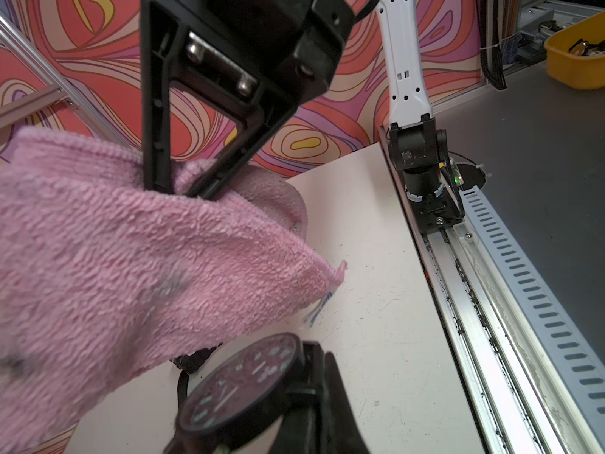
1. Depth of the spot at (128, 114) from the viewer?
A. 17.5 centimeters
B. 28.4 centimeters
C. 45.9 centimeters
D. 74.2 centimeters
D
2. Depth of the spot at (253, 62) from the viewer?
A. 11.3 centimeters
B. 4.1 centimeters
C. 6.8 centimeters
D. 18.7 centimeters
A
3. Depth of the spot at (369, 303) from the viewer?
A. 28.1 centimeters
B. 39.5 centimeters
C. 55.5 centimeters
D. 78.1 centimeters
B
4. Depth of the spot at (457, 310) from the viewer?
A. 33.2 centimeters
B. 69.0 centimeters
A
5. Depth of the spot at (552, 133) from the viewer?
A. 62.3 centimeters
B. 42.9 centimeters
B
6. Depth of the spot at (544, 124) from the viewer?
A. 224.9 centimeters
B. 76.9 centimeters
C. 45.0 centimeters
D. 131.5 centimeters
C
